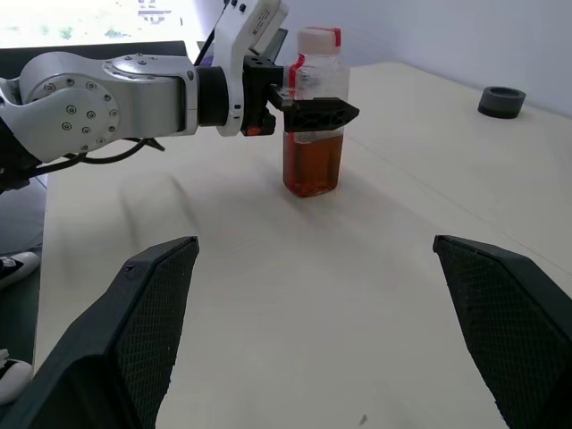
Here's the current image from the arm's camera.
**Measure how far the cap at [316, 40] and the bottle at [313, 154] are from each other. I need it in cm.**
10.3 centimetres.

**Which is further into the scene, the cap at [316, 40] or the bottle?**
The bottle.

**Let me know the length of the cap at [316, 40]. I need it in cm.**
3.8 centimetres.

